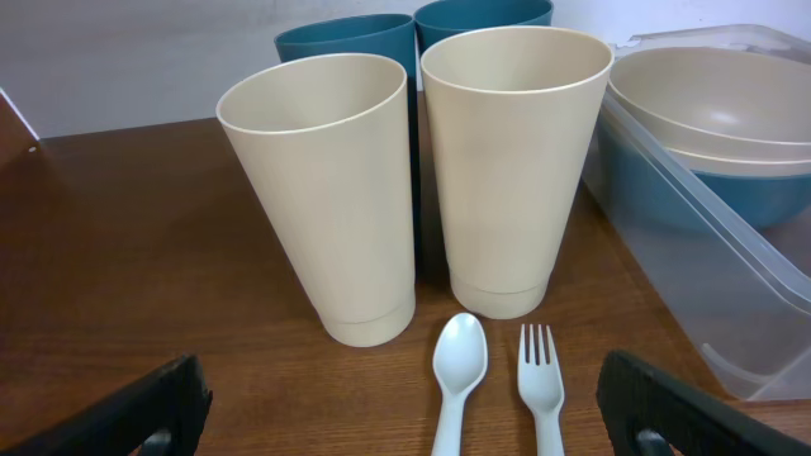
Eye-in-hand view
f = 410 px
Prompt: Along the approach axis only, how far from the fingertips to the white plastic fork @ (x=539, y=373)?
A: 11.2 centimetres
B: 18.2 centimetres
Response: A

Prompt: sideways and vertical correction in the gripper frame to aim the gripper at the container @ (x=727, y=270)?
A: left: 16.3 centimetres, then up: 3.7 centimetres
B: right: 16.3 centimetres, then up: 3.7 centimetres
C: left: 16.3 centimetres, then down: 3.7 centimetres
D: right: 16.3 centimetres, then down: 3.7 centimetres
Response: D

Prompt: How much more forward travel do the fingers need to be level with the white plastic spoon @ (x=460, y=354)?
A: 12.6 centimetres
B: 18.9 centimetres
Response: A

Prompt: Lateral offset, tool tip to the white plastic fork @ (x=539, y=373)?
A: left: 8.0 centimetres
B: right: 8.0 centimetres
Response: B

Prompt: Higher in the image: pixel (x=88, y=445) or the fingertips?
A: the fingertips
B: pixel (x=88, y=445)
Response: A

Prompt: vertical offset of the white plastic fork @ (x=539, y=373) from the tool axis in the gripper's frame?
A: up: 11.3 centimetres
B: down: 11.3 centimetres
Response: B

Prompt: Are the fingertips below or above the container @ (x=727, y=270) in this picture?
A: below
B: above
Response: A

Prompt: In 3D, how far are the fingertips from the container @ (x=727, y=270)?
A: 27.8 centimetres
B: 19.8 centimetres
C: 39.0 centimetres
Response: B

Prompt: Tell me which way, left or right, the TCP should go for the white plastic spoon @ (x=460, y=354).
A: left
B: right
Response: B

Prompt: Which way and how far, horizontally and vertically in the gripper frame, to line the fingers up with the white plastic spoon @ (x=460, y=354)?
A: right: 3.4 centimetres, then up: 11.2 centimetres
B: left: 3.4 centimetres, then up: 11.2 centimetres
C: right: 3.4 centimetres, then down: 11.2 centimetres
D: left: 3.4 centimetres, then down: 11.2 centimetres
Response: C

